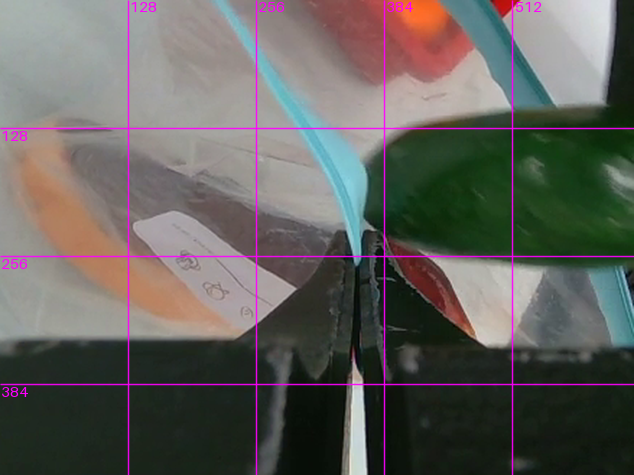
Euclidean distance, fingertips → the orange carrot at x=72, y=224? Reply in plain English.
The distance separating the orange carrot at x=72, y=224 from the fingertips is 212 mm.

